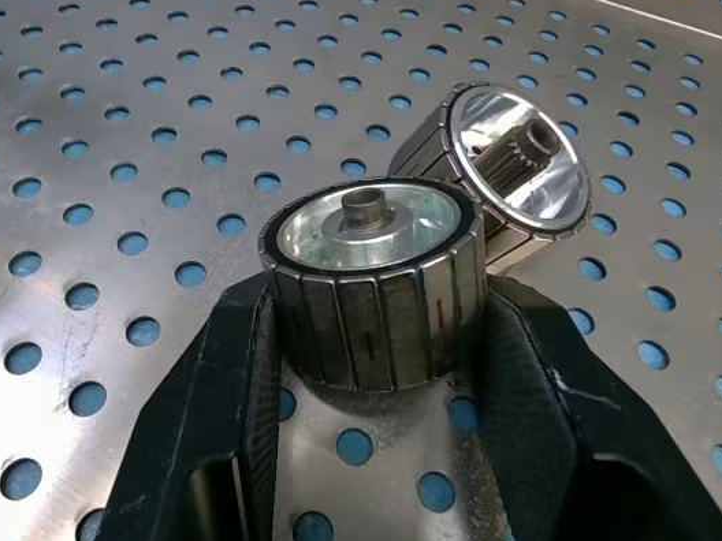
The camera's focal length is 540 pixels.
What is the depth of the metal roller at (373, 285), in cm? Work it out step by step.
True span: about 3.3 cm
Endpoints: (275, 298), (484, 272)
Span in the image = sqrt((484 - 275)^2 + (298 - 272)^2) = 211 px
Distance = focal length * true span / span in the image = 540 * 3.3 / 211 = 8.4 cm
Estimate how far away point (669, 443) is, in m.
0.061
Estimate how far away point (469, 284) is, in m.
0.083
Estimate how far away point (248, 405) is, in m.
0.064
